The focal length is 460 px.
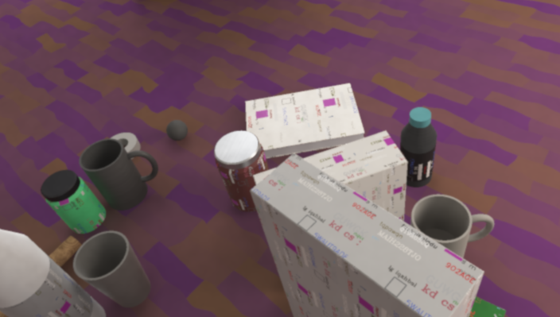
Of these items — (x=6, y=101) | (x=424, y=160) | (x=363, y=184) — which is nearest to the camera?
(x=363, y=184)

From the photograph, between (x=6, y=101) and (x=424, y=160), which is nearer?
(x=424, y=160)

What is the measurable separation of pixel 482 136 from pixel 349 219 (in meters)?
0.519

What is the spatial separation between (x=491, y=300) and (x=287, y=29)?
30.00 inches

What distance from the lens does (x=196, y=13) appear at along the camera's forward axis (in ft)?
4.018

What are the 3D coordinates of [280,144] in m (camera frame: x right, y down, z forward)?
(0.001, -0.024, 0.810)

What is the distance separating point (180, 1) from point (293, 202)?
1.057 m

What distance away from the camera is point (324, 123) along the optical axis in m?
0.829

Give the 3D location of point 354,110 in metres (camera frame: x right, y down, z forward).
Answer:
(0.138, -0.088, 0.839)

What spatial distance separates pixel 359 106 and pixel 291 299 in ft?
1.493

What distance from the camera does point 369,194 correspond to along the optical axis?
537 mm

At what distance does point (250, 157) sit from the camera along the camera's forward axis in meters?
0.664

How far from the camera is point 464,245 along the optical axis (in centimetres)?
58.8

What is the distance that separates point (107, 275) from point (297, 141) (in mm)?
378

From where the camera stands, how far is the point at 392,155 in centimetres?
52.5

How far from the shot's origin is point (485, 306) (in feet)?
1.816

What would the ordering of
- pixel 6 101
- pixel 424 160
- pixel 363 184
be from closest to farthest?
pixel 363 184
pixel 424 160
pixel 6 101

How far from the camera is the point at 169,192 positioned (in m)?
0.808

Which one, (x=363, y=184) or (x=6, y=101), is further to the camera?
(x=6, y=101)

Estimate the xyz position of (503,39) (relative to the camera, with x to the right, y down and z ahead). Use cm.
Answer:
(47.3, -25.2, 94.4)

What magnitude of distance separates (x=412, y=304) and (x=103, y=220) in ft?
2.013

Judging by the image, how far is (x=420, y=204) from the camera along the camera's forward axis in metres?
0.611
